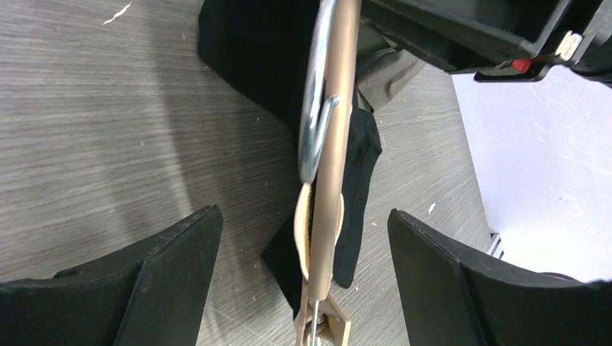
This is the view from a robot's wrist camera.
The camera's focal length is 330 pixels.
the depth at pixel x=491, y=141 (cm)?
Pixel x=491, y=141 sits about 72.3 centimeters away.

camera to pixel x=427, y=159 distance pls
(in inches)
20.4 inches from the camera.

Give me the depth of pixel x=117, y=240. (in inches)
Roughly 6.9 inches from the viewpoint.

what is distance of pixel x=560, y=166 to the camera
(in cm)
Around 65.6 centimeters.

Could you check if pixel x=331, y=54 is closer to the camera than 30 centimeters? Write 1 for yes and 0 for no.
1

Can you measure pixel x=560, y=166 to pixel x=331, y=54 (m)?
Somewhere around 0.729 meters.

